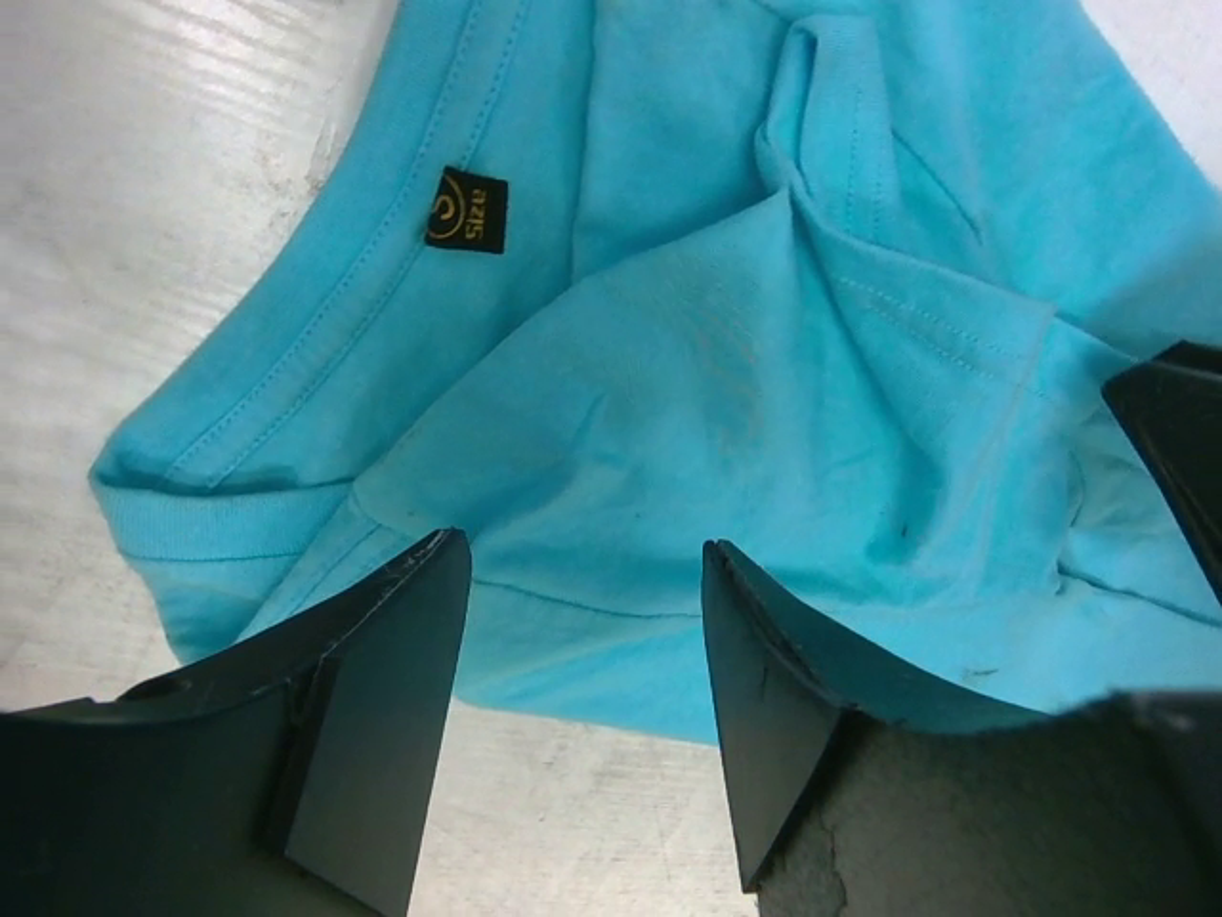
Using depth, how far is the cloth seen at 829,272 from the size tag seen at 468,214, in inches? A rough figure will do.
approx. 3 in

